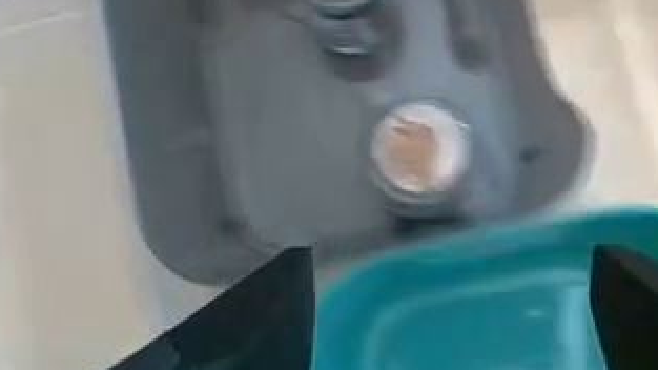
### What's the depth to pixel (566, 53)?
28 cm

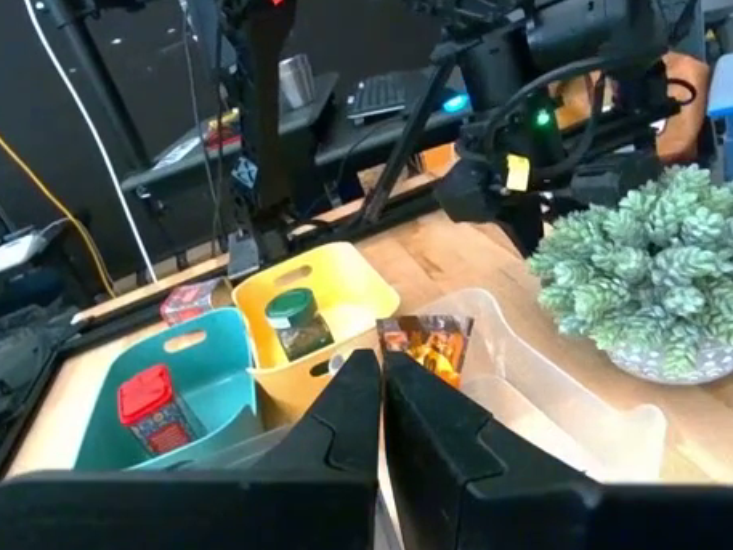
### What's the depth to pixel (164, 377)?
44 cm

